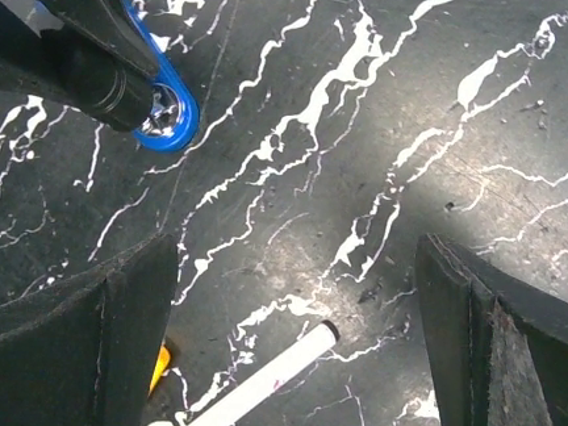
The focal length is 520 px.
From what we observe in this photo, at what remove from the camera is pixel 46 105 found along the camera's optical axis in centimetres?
30.5

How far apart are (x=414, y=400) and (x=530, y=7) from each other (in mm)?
196

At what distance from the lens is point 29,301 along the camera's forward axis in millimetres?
96

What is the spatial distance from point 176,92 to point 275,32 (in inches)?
2.35

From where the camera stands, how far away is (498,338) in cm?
8.6

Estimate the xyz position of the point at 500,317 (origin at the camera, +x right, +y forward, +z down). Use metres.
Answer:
(0.036, 0.085, 0.018)

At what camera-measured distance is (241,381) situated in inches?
10.86

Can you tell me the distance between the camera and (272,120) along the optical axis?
267mm

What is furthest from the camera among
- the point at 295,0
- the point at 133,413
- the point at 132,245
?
the point at 132,245

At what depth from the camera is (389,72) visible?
250mm

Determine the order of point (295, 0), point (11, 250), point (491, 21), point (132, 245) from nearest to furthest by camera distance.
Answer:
point (491, 21), point (295, 0), point (132, 245), point (11, 250)

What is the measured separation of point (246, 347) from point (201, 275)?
4.4cm

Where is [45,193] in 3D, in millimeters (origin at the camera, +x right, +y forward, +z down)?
(-136, 306, -11)

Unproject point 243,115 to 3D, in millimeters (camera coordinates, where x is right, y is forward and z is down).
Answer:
(-21, 271, -51)

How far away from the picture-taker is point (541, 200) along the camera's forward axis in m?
0.23

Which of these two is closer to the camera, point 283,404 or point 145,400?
point 145,400

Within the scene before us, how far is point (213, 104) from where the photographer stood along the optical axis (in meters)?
0.28

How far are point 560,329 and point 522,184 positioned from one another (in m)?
0.18

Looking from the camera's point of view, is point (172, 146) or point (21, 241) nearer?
point (172, 146)

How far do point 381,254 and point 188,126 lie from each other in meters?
0.12

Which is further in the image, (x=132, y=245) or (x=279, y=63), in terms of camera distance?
(x=132, y=245)

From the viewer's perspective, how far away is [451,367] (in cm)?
11.4

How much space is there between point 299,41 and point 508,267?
152mm
